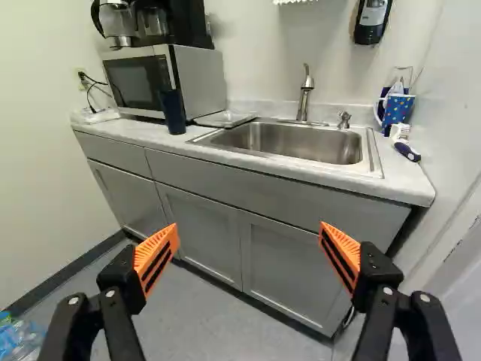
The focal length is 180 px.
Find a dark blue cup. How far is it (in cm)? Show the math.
Position in the image: (172, 112)
Endpoints: (164, 114), (183, 110)
Apparent span = √((183 − 164)² + (114 − 110)²) = 19 px
True span ≈ 7.4 cm
Distance from the camera = focal length × true span ÷ apparent span = 180 × 7.4 ÷ 19 = 70.1 cm
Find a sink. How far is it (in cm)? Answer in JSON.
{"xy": [301, 143], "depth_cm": 89.2}
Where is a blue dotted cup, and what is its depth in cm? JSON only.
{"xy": [396, 112], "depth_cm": 66.2}
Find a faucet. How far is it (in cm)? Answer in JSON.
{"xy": [304, 93], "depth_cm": 82.8}
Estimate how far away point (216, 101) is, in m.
1.02
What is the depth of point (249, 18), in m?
0.88
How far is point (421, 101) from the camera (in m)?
0.58
